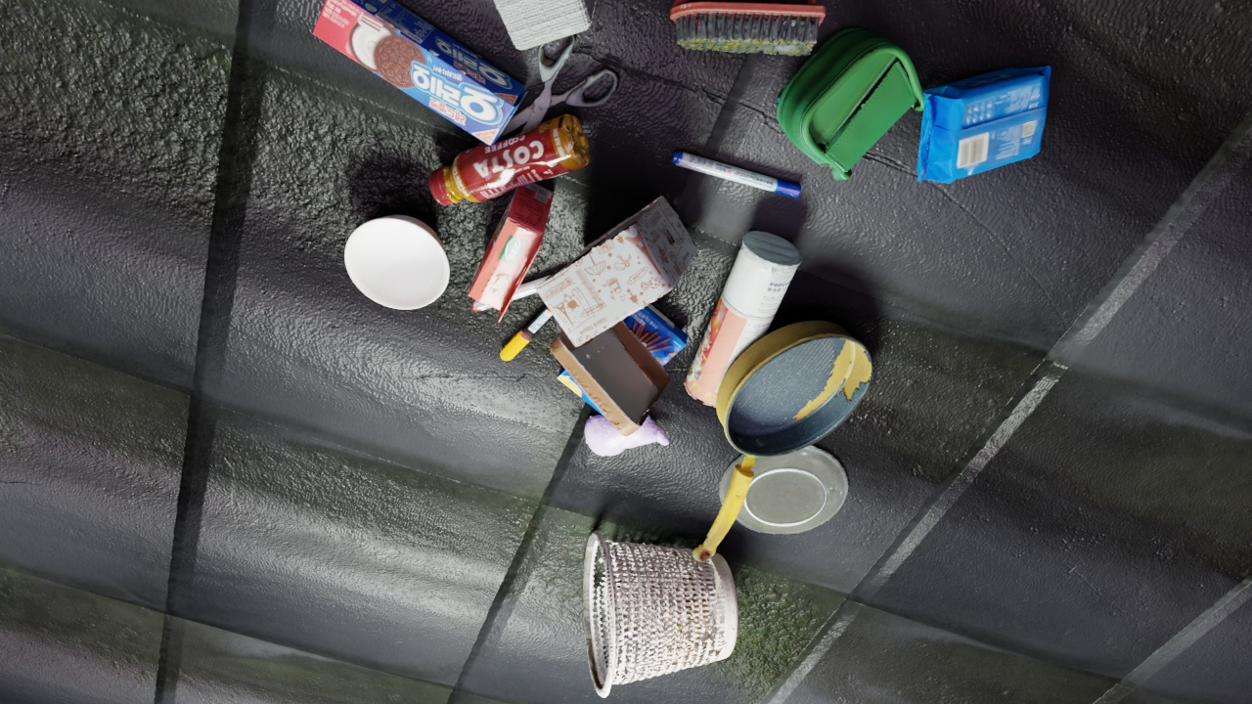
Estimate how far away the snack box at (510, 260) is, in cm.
99.0
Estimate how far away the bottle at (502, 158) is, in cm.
96.3
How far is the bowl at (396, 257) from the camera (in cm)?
103.5
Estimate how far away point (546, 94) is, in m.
0.944
